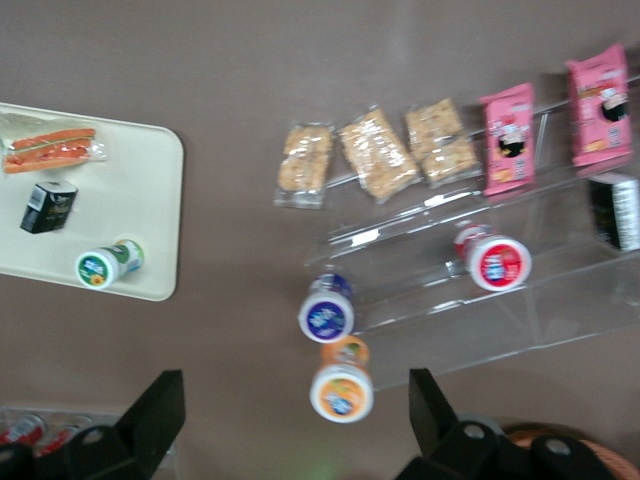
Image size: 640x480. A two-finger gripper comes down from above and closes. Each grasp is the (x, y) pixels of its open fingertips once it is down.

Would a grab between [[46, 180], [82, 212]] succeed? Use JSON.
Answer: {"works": false, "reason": "blocked"}

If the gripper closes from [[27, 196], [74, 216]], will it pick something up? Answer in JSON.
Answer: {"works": true}

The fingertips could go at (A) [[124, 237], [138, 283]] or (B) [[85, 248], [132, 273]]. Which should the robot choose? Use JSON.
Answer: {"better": "B", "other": "slips"}

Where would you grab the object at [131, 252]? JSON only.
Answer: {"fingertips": [[94, 241], [120, 287]]}

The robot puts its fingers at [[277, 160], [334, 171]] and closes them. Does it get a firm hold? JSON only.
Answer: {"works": true}

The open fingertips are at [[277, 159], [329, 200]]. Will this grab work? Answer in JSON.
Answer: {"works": true}

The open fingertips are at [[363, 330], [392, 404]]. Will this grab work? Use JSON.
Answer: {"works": false, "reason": "slips"}

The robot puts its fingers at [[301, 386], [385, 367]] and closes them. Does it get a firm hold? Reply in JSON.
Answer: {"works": true}

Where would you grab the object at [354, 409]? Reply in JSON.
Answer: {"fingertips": [[315, 354], [380, 375]]}

